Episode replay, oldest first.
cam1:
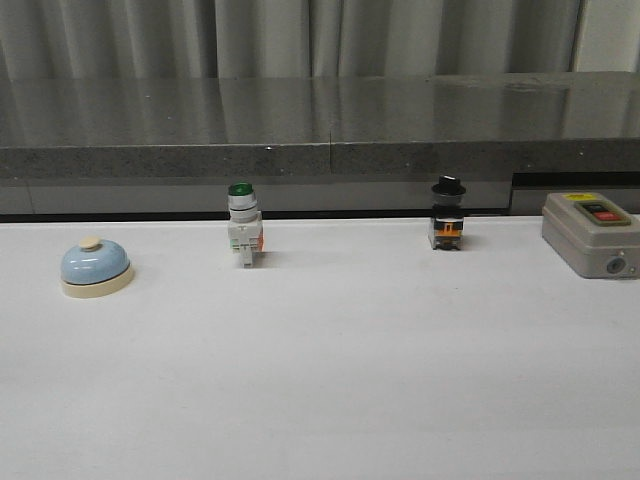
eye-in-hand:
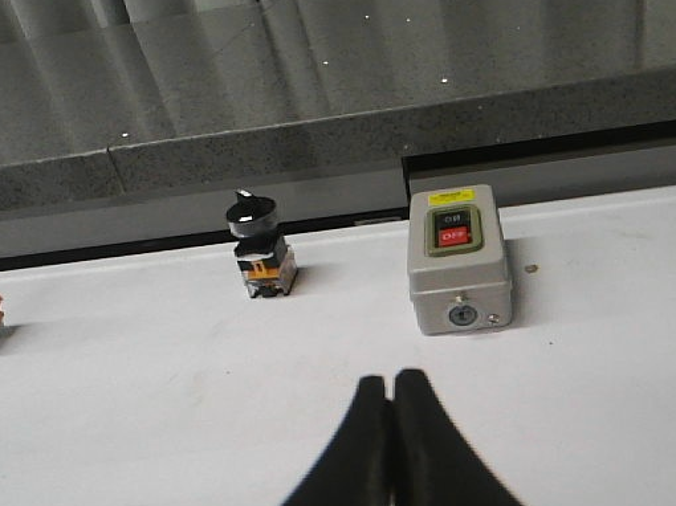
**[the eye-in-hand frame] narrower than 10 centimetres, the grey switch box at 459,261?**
yes

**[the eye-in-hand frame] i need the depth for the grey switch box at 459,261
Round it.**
about 37 centimetres

